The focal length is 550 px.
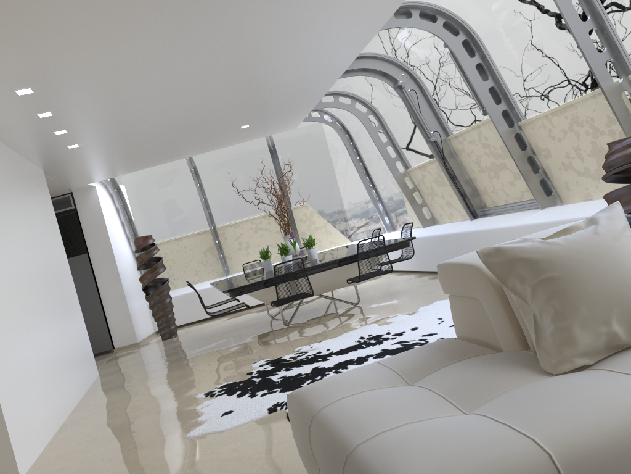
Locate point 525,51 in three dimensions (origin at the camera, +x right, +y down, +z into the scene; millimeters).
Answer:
(2124, -1874, 5532)

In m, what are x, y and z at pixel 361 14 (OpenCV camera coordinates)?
(0.41, -1.97, 4.84)

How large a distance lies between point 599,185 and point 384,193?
530cm

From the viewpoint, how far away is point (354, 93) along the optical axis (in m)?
8.85

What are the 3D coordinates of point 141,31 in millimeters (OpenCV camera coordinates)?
(-1281, -1507, 4020)

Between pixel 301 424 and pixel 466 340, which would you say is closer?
pixel 301 424

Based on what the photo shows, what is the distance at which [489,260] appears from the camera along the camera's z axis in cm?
217

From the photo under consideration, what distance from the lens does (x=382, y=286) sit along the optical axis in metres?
8.81

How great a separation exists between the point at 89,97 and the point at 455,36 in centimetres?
387

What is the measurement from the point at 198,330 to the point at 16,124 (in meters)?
5.07

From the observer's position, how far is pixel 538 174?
20.2 feet

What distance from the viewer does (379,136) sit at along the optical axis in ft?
30.9

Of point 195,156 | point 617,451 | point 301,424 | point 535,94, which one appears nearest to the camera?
point 617,451

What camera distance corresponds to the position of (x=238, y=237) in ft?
35.7

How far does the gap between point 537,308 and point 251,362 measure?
13.5 feet

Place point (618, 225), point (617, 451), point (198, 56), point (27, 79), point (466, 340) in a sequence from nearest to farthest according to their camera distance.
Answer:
point (617, 451) → point (618, 225) → point (466, 340) → point (27, 79) → point (198, 56)

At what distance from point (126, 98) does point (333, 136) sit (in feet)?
18.3

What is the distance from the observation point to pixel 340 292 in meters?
9.55

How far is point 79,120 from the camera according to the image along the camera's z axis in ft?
18.7

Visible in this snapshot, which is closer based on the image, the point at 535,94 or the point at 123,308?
the point at 535,94

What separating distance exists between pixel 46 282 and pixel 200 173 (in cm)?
485

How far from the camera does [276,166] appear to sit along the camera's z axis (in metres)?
10.3

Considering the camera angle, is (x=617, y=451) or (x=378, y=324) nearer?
(x=617, y=451)
